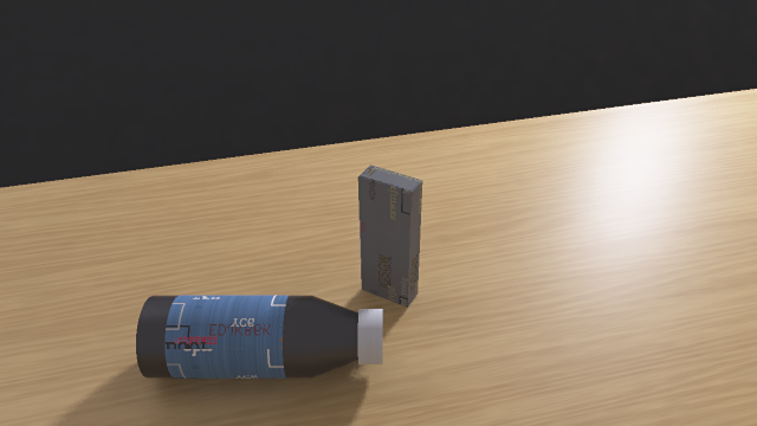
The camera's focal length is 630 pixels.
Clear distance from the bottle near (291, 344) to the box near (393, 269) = 3.2 cm
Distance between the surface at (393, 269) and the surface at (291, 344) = 8.5 cm
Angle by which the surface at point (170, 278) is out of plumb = 90 deg
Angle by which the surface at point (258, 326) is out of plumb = 61 deg
